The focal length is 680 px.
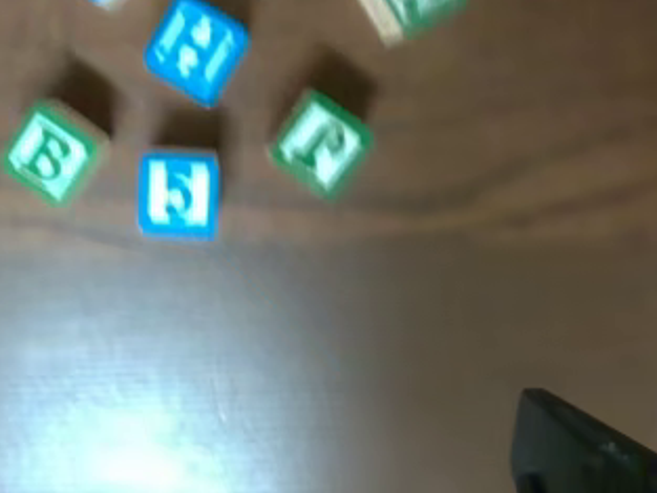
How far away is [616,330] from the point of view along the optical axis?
0.330 meters

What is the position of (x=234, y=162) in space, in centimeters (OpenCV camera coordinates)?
(-4.1, -3.6, 28.8)

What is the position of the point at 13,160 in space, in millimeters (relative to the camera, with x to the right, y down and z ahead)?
(-121, -33, 246)

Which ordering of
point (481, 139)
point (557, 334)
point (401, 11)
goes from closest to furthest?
point (401, 11) < point (481, 139) < point (557, 334)

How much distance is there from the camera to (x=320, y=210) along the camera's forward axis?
11.76 inches

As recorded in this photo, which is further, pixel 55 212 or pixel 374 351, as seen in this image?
pixel 374 351

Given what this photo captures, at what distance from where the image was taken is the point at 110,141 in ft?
0.905

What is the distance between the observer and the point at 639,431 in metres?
0.343

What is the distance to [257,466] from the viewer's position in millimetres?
323

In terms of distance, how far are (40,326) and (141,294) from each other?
0.049m

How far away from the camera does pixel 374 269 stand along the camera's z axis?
308mm

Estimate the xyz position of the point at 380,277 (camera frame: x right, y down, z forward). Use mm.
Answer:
(21, 13, 309)

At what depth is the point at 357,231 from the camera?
0.303 metres

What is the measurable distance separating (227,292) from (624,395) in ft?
0.607

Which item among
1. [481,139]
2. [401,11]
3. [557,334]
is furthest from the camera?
[557,334]

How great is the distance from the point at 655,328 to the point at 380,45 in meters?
0.176

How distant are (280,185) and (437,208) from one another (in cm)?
6.8

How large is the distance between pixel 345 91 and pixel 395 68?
0.023 meters

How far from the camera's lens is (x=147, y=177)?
25.5 cm

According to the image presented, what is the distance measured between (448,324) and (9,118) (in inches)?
8.35

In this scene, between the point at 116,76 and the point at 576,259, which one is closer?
the point at 116,76

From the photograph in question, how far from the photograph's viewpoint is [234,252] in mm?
297
